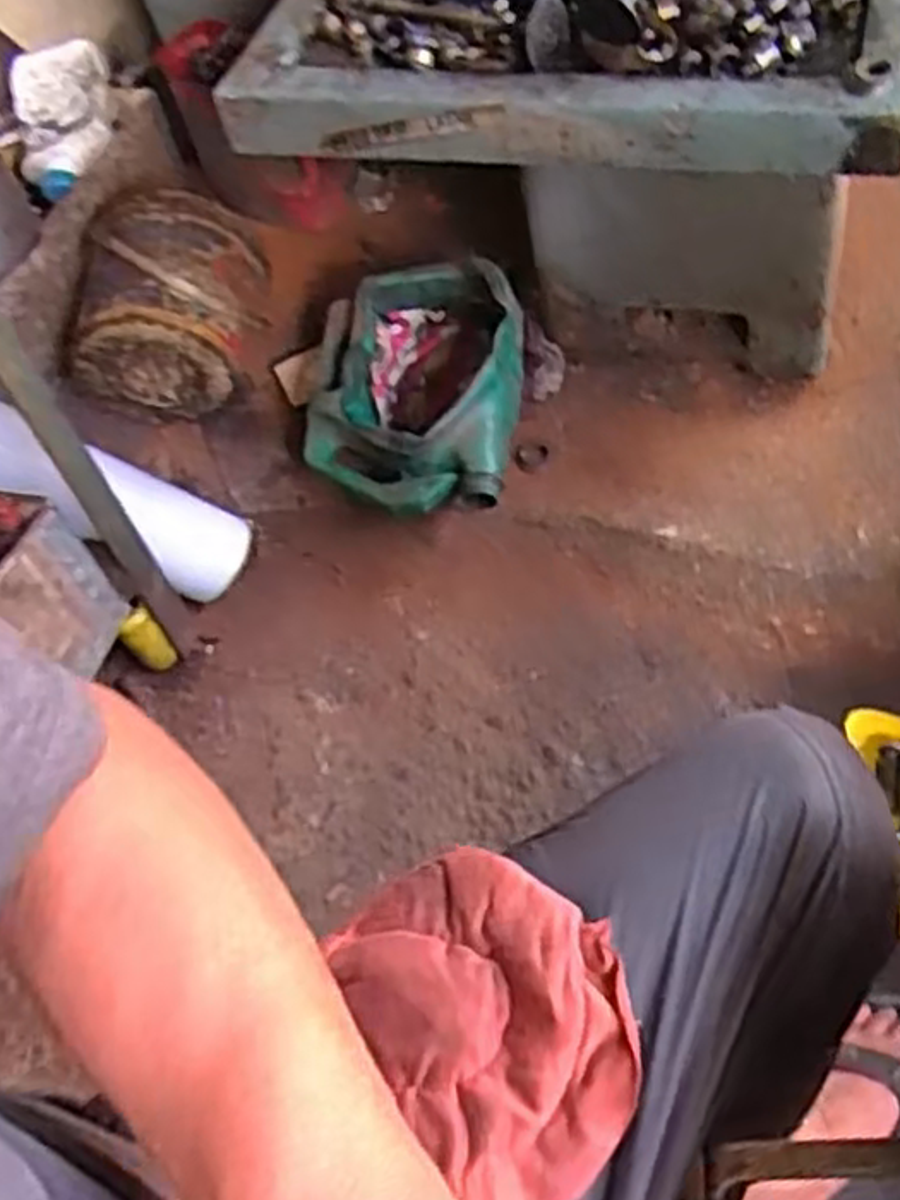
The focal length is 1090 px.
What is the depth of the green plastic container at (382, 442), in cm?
118.9
